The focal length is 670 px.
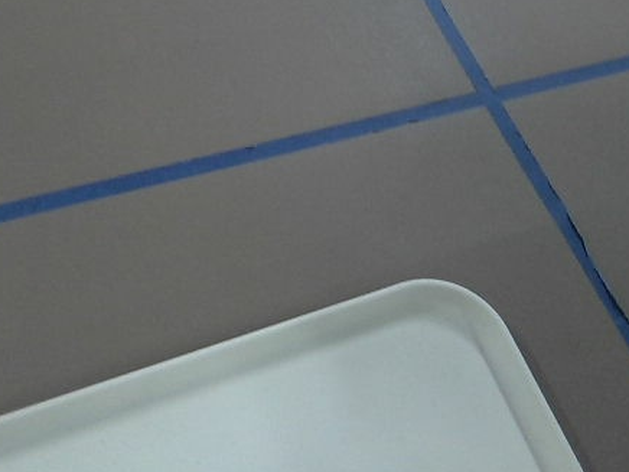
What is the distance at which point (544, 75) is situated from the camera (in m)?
0.371

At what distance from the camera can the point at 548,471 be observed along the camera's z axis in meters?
0.269

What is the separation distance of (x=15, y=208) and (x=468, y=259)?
20.9cm

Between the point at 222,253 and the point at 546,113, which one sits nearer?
the point at 222,253

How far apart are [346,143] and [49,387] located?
0.175 m

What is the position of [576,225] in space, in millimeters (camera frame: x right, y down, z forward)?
(129, -5, 327)

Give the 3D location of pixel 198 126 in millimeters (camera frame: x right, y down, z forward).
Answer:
(-58, -55, 335)

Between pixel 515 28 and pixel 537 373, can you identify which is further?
pixel 515 28

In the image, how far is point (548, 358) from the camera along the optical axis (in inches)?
11.58

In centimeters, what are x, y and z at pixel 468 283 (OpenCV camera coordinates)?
(7.0, 2.2, 30.8)

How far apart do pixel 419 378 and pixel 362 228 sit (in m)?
0.074

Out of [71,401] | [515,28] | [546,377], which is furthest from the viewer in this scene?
[515,28]

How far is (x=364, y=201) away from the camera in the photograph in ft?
1.061

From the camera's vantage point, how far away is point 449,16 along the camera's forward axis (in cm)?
38.6

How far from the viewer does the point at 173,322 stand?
0.288 meters

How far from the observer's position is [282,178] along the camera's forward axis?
0.326 m

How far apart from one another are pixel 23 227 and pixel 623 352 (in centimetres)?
27.3

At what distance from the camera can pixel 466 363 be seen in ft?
0.945

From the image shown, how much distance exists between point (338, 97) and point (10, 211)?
0.168m

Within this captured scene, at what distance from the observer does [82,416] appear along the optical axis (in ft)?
0.861

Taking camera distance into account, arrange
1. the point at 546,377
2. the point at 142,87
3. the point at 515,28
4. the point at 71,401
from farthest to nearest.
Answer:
the point at 515,28 → the point at 142,87 → the point at 546,377 → the point at 71,401

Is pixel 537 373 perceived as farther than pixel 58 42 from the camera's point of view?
No

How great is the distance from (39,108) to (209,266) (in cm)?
12.1
